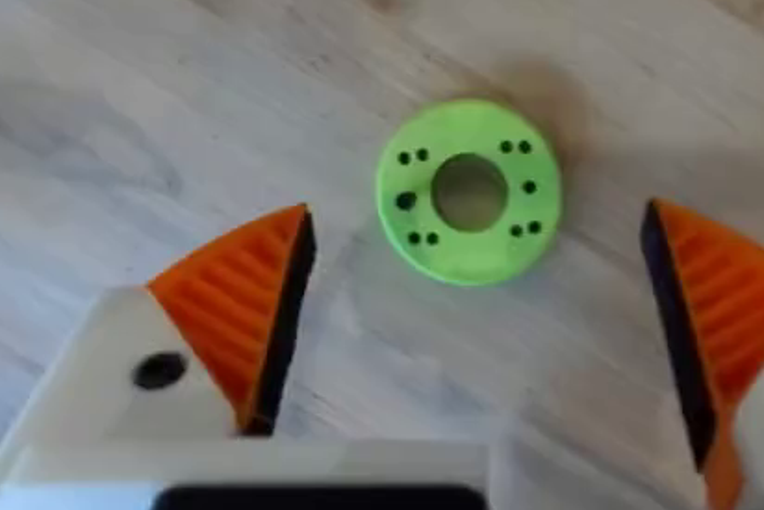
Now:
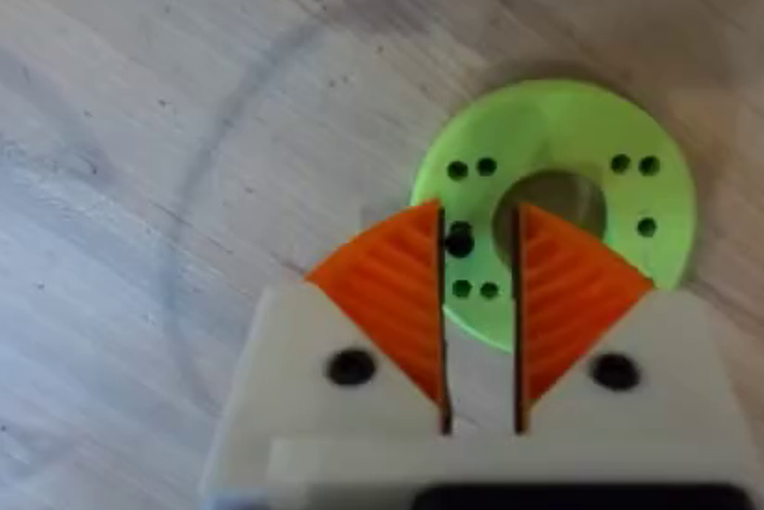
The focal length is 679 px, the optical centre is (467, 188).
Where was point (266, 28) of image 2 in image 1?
[281, 85]
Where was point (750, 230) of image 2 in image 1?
[604, 194]
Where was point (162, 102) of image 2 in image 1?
[215, 137]
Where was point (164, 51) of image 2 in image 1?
[217, 104]
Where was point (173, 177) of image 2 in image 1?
[221, 185]
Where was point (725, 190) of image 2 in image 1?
[583, 168]
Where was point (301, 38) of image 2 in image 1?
[303, 89]
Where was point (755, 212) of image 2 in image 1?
[605, 181]
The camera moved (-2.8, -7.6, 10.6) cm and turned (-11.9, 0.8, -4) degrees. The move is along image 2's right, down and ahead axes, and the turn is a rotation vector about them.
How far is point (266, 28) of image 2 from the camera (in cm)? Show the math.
Match in image 1: (281, 85)
Lens distortion: small
Corrected for the turn = (281, 85) rotated by (11.9, -0.8, 4) degrees = (273, -81)
Disparity in y = -81 - 28 = -109 px
Pixels from centre = -81 - 188 = -269 px
Depth = (focal length * move down - pixels from centre * move ahead) / disparity = (679 * (-7.6) - (-269) * 10.6) / (-109) = (-5160.4 - (-2851.4)) / (-109) = -2309 / (-109) = 21.2 cm
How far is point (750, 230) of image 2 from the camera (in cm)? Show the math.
Match in image 1: (604, 194)
Lens distortion: small
Corrected for the turn = (604, 194) rotated by (11.9, -0.8, 4) degrees = (601, 61)
Disparity in y = 61 - 230 = -169 px
Pixels from centre = 61 - 188 = -127 px
Depth = (focal length * move down - pixels from centre * move ahead) / disparity = (679 * (-7.6) - (-127) * 10.6) / (-169) = (-5160.4 - (-1346.2)) / (-169) = -3814.2 / (-169) = 22.6 cm
